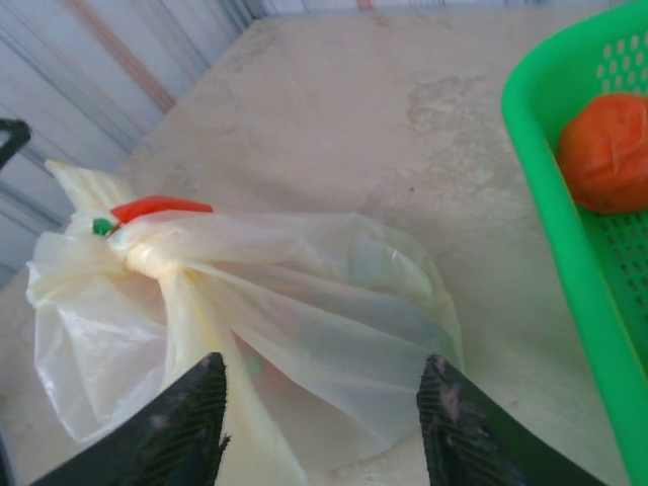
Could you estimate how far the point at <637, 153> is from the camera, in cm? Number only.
22.5
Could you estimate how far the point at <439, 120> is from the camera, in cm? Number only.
40.5
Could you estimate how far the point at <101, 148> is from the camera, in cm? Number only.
72.2
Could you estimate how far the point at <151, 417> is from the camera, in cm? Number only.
6.8
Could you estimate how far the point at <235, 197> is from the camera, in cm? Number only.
48.5
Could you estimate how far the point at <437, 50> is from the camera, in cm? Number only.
47.3
